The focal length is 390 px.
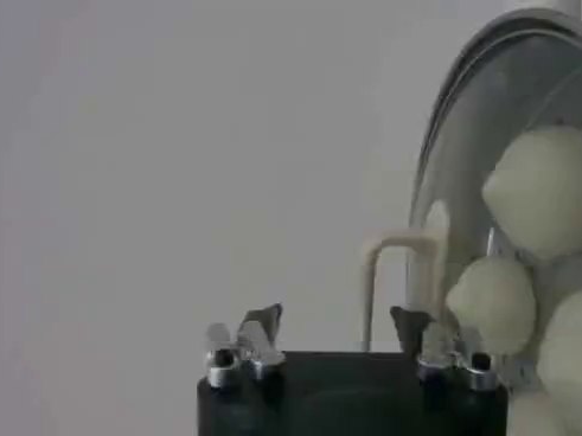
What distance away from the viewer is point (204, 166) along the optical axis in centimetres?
54.4

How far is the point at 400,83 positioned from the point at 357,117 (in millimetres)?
73

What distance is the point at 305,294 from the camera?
54.6 cm

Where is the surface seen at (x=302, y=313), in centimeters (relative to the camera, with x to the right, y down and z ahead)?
(1.8, 13.4, 54.8)

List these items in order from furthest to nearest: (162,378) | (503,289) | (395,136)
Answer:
(162,378), (395,136), (503,289)

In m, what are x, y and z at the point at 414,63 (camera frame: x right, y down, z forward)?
(0.165, -0.206, 0.507)

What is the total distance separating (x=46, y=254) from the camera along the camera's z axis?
1.874 feet

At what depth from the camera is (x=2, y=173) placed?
0.568 metres

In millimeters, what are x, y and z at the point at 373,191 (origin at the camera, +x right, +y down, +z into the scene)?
(114, -36, 525)

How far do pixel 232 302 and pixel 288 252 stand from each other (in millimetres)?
106

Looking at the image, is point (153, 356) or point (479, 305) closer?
point (479, 305)

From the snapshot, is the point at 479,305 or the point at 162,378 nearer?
the point at 479,305

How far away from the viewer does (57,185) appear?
1.844ft

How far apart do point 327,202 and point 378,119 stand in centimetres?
13.1

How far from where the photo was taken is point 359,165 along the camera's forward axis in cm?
52.4

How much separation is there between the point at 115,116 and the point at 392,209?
397 mm

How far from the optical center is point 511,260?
27.9cm

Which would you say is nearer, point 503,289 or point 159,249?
point 503,289

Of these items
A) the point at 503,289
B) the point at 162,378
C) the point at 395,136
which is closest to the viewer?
the point at 503,289

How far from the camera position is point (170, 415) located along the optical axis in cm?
57.6

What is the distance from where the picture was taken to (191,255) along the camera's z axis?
1.825 ft

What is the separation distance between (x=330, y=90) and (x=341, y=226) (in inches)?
7.24

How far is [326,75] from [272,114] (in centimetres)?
9.0
